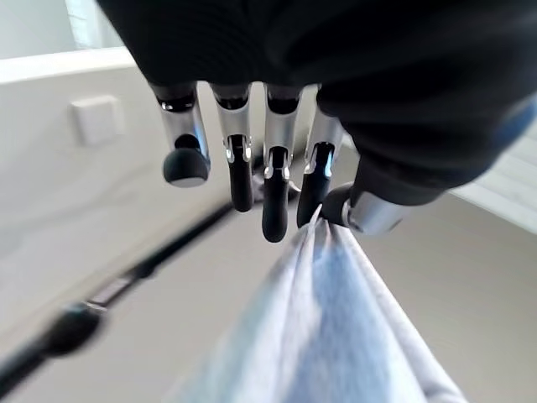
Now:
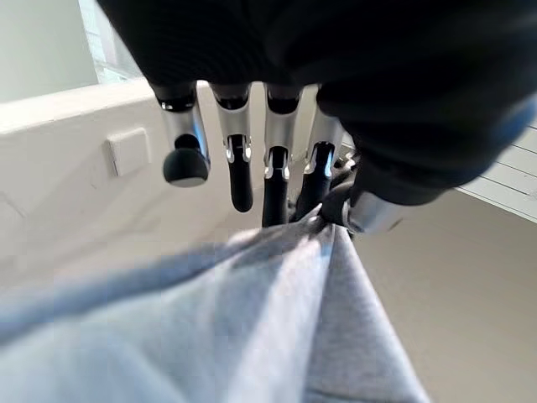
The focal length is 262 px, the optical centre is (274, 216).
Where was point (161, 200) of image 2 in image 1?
[133, 173]
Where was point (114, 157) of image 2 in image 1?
[81, 124]
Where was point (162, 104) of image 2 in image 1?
on the gripper
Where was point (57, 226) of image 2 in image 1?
[22, 192]
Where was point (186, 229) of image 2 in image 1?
[161, 206]
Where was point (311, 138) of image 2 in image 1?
on the gripper
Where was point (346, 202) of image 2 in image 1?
on the gripper
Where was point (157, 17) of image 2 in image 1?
on the gripper
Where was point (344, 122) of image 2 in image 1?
on the gripper
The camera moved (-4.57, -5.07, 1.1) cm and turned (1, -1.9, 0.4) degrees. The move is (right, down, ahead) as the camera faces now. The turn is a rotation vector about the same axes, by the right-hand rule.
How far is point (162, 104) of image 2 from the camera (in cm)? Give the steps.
Same point in image 1: it moves with the camera, so can't triangulate
Depth by eye ≈ 10.8 cm
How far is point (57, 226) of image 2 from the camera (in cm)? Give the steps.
Same point in image 1: (22, 192)
Lens distortion: small
Corrected for the turn = (22, 192) rotated by (-1, 1.9, -0.4) degrees = (38, 199)
Shift in y = 199 − 226 = -27 px
Pixels from centre = 199 − 216 = -17 px
Depth = (focal length × move down − pixels from centre × move ahead) ÷ shift = (262 × (-5.07) − (-17) × 1.1) ÷ (-27) = (-1328.34 − (-18.7)) ÷ (-27) = -1309.64 ÷ (-27) = 48.5 cm
